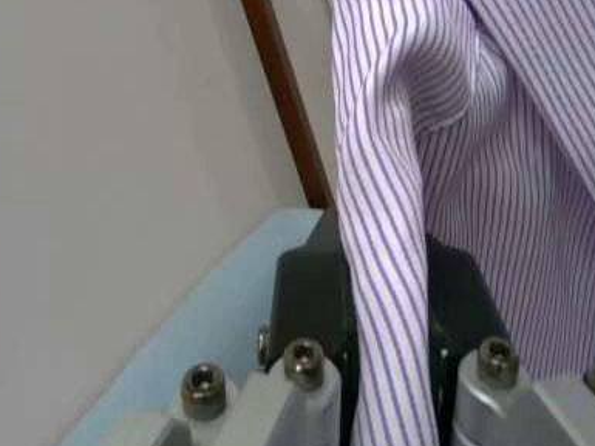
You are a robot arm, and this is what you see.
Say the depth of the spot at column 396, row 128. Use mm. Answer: The camera is 128 millimetres from the spot at column 396, row 128.
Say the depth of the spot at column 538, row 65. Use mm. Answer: The camera is 149 millimetres from the spot at column 538, row 65.
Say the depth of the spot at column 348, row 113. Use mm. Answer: The camera is 130 millimetres from the spot at column 348, row 113.
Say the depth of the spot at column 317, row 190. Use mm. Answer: The camera is 1022 millimetres from the spot at column 317, row 190.
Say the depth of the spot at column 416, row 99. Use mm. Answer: The camera is 144 millimetres from the spot at column 416, row 99.
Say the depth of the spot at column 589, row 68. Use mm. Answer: The camera is 150 millimetres from the spot at column 589, row 68.
